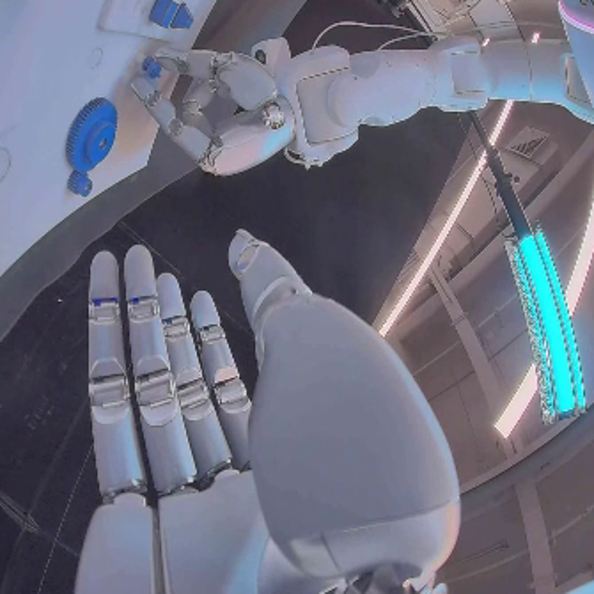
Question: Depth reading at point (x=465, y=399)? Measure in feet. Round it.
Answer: I'd say 6 feet.

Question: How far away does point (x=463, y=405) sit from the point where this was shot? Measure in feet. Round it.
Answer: It's about 6 feet away.

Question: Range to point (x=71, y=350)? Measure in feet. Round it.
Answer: About 2 feet.

